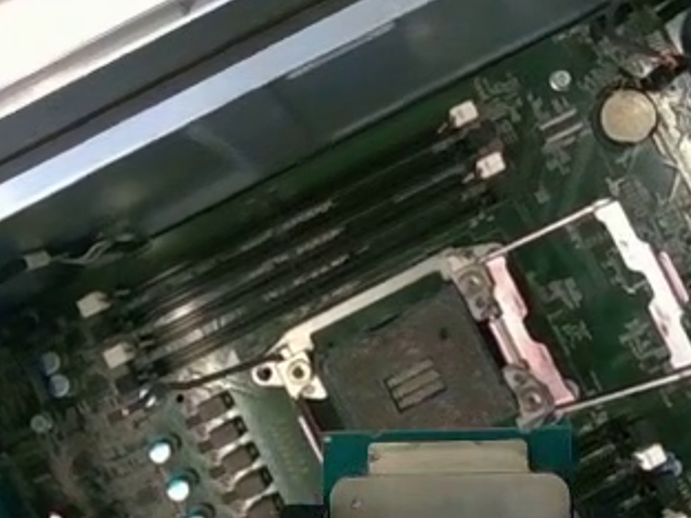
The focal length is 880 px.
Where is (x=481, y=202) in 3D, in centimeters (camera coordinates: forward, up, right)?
(31.7, 2.1, 5.0)

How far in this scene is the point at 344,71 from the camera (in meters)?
0.240

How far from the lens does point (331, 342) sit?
32.2 centimetres

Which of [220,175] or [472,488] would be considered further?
[220,175]

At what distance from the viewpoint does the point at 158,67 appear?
0.179 metres

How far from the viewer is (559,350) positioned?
1.042 feet

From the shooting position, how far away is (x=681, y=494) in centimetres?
31.4

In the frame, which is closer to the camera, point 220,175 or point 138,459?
point 220,175

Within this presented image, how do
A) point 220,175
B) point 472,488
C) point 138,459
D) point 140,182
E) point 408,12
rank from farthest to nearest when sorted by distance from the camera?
point 138,459 → point 220,175 → point 140,182 → point 408,12 → point 472,488

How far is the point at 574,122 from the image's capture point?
0.318m

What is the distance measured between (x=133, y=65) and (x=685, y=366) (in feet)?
0.624

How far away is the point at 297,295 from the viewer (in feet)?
1.063

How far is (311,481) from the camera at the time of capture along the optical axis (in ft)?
1.050

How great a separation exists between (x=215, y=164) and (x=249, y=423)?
98mm

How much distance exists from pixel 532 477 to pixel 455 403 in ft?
0.532

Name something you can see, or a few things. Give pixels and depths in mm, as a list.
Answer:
- cpu cover (663,297): 268 mm

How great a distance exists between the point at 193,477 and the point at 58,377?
60mm

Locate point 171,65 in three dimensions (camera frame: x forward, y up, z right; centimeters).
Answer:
(17.9, 3.9, -3.5)
